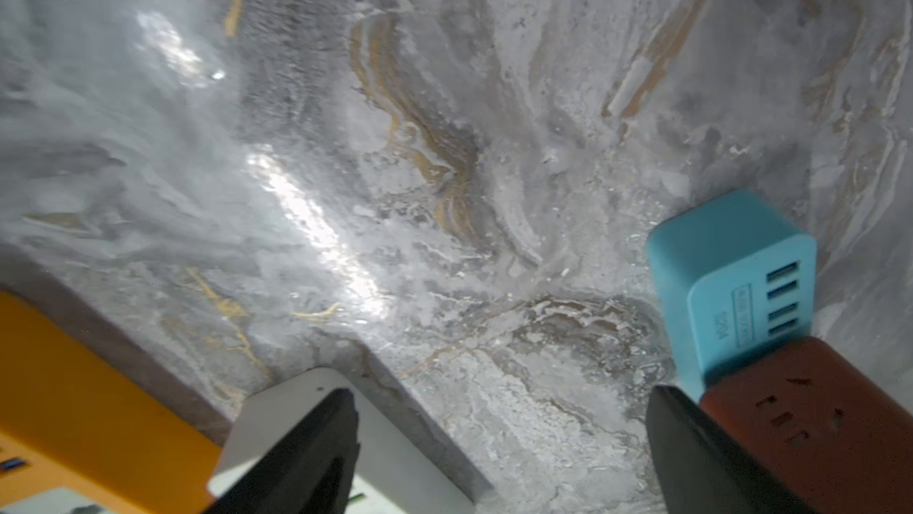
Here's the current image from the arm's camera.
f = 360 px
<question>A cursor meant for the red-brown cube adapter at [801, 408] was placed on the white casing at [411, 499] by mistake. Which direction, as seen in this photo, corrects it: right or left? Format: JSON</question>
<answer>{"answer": "right"}</answer>
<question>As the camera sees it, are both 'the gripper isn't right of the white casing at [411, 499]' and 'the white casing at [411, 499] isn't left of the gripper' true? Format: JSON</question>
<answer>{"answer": "no"}</answer>
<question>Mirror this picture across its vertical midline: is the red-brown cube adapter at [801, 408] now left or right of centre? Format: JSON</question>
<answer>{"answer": "left"}</answer>
